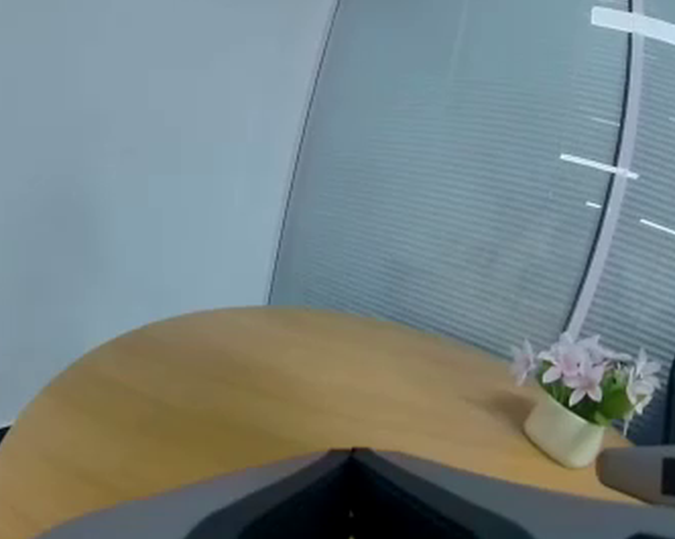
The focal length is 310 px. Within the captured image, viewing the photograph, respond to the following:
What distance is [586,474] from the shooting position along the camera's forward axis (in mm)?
287

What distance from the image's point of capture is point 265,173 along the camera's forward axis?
38.79 inches

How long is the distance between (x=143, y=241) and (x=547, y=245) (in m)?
1.054

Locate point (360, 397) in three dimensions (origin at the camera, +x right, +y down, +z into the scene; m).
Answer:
(0.033, 0.183, 0.413)

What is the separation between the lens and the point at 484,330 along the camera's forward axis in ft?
2.352

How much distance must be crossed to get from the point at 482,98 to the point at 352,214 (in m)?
0.473

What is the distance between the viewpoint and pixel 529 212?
658mm

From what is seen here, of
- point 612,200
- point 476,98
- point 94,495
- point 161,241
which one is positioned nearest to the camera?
point 94,495

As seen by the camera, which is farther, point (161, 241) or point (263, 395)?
point (161, 241)

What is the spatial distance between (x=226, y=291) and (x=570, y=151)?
3.474 ft

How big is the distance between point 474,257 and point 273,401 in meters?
0.600

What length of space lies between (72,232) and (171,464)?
2.475 feet

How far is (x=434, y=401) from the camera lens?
436mm

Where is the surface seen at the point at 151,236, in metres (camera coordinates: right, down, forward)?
(-0.532, -0.103, 0.810)

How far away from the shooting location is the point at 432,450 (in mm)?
317

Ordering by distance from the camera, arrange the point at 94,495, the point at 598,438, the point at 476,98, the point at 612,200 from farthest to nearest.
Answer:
the point at 476,98, the point at 612,200, the point at 598,438, the point at 94,495

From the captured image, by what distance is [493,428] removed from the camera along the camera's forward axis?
0.382m

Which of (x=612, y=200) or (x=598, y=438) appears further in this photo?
(x=612, y=200)

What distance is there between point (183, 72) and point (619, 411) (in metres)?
1.175

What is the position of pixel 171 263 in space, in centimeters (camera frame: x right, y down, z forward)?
(-49.9, -2.6, 86.8)

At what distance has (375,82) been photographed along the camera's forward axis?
2.792ft

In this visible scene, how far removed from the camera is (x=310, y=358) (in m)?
0.501

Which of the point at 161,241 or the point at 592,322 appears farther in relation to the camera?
the point at 161,241
